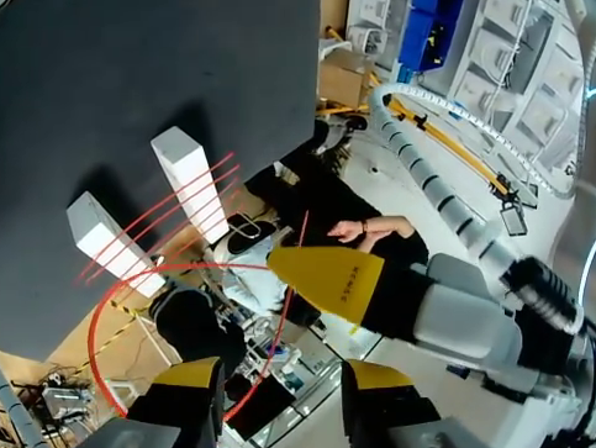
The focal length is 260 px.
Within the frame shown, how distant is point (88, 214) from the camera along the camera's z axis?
1.128 feet

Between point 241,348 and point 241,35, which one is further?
point 241,348

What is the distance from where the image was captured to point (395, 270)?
90mm

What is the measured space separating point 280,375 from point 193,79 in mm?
3209

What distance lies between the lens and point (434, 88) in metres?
1.725

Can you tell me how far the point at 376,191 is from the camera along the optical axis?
3.090m

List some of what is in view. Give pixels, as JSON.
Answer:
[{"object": "band", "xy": [103, 319]}]

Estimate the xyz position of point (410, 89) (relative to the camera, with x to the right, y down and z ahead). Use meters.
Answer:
(0.093, -0.113, 0.181)

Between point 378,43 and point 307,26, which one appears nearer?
point 307,26

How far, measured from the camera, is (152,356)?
2.541m

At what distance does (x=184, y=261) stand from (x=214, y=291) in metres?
0.595

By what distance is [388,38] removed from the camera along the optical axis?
1574mm

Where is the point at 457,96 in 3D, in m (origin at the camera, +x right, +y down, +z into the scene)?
(0.997, -0.818, 1.266)

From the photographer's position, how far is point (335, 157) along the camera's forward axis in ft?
8.823

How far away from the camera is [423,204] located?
8.649ft

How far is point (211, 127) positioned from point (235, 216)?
3.327 ft

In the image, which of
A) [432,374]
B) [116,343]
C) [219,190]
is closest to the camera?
[219,190]

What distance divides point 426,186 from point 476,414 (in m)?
2.307
